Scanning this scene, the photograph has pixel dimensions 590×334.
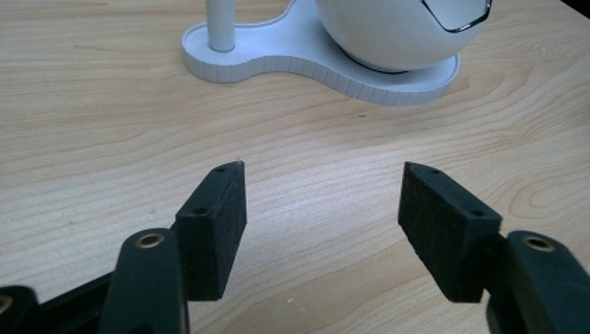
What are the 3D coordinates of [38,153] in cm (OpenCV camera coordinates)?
(-14.4, -0.7, 16.8)

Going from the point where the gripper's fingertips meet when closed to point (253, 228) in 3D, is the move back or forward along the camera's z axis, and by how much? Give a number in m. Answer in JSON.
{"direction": "forward", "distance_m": 0.053}

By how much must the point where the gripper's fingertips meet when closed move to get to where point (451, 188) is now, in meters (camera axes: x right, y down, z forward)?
(0.032, -0.001, -0.031)

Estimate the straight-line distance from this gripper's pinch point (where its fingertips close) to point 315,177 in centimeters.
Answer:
8.0

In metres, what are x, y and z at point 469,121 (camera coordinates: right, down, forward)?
(0.149, -0.038, 0.254)

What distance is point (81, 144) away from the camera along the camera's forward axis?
176 millimetres

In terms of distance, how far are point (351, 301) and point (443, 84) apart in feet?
0.648

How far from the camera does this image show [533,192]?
0.221 meters

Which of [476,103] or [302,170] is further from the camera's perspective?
[476,103]

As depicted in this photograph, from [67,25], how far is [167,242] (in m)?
0.257

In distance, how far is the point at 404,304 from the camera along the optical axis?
0.157m

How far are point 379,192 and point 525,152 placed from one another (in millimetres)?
146

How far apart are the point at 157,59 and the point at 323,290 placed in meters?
0.202

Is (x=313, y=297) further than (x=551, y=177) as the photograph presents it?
No

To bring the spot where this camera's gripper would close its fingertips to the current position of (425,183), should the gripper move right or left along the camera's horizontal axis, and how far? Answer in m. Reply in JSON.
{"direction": "right", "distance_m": 0.027}

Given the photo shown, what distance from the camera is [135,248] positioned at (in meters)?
0.063

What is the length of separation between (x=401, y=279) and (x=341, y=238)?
0.038 m

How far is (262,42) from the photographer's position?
0.242 m

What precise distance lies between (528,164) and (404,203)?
0.204m

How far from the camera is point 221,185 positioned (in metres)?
0.083

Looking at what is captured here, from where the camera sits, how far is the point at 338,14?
0.672 ft

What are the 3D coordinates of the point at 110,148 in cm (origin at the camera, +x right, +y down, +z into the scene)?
(-10.9, -1.1, 17.8)

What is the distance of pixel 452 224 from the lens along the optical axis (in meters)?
0.074

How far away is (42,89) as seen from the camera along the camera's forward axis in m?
0.193

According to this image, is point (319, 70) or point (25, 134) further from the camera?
point (319, 70)
